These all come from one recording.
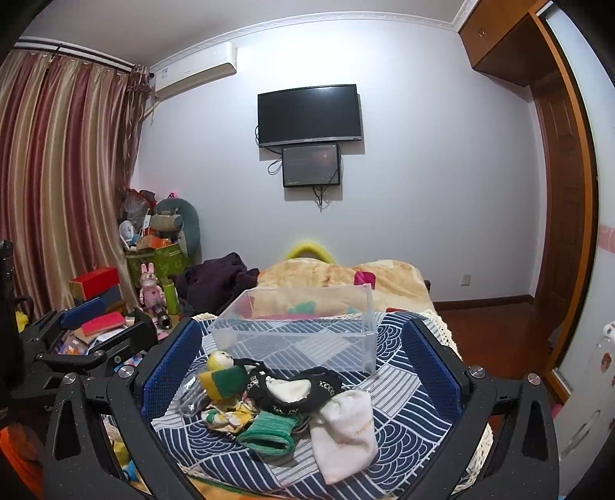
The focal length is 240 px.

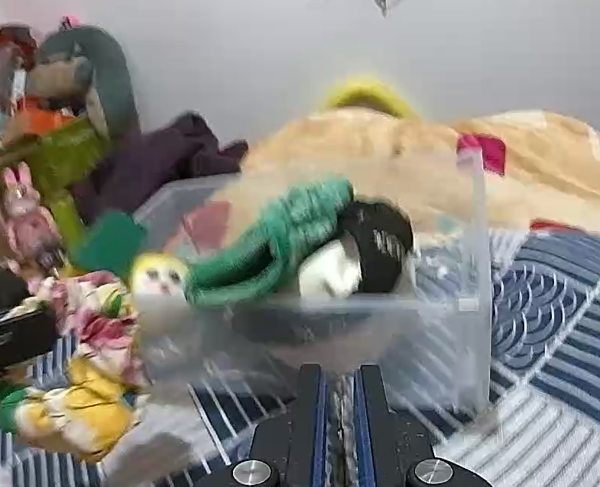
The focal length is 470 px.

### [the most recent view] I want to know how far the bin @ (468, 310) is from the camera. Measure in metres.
0.18 metres.

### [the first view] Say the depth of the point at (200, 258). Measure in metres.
1.93 metres.

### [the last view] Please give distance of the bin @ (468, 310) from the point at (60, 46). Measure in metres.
1.95 metres.

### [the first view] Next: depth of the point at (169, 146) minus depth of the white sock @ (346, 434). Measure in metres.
1.54 metres.

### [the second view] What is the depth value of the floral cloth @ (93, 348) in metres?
0.17 metres.

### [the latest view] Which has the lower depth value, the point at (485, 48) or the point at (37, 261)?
The point at (37, 261).

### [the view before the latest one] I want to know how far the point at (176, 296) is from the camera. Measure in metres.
1.08 metres.

